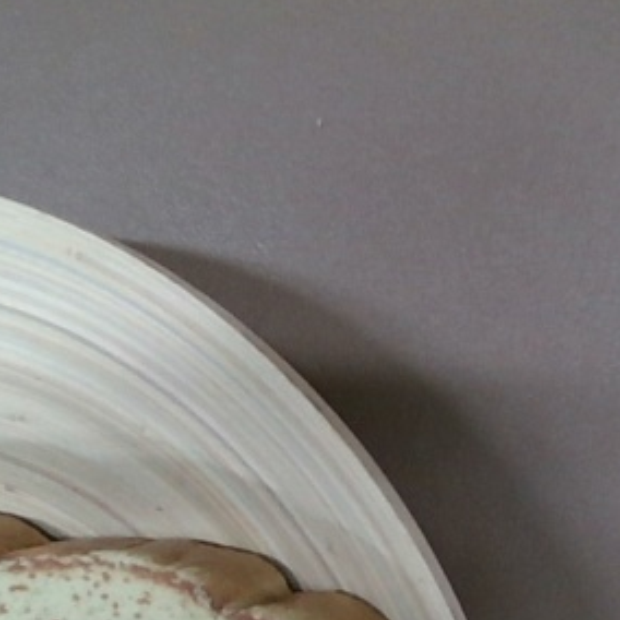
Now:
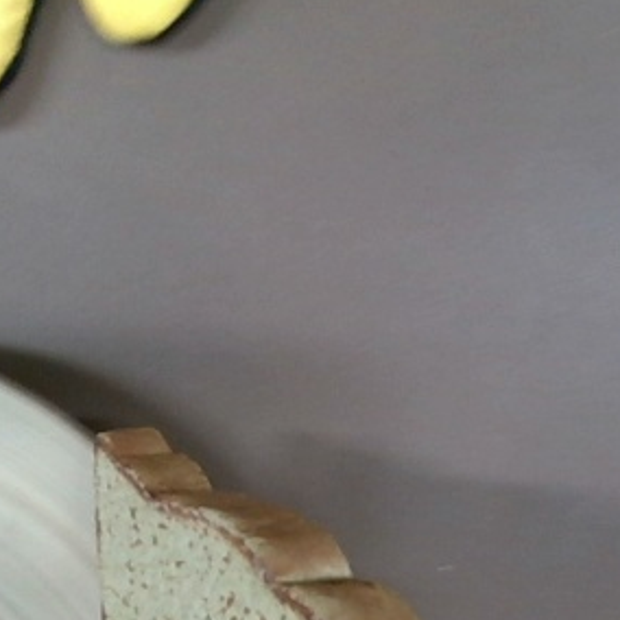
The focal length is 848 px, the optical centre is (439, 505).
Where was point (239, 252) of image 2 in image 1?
[535, 101]
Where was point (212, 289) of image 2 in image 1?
[487, 162]
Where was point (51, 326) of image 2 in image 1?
[241, 218]
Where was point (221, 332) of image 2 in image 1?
[494, 232]
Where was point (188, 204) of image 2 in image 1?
[462, 25]
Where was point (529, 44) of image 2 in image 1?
out of view
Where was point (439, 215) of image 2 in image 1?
out of view
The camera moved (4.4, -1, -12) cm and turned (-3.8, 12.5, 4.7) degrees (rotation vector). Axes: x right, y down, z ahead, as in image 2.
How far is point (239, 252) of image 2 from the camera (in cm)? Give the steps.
Match in image 1: (535, 101)
Lens distortion: small
Without the rotation = (535, 101) rotated by (3.8, -12.5, -4.7) degrees = (312, 29)
Disparity in y = 29 − 252 = -223 px
Pixels from centre = 29 − 505 = -476 px
Depth = (focal length × move down − pixels from centre × move ahead) ÷ disparity = (848 × (-1) − (-476) × (-12)) ÷ (-223) = (-848 − 5712) ÷ (-223) = -6560 ÷ (-223) = 29.4 cm
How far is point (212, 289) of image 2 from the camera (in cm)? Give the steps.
Match in image 1: (487, 162)
Lens distortion: small
Without the rotation = (487, 162) rotated by (3.8, -12.5, -4.7) degrees = (267, 93)
Disparity in y = 93 − 289 = -196 px
Pixels from centre = 93 − 505 = -412 px
Depth = (focal length × move down − pixels from centre × move ahead) ÷ disparity = (848 × (-1) − (-412) × (-12)) ÷ (-196) = (-848 − 4944) ÷ (-196) = -5792 ÷ (-196) = 29.6 cm
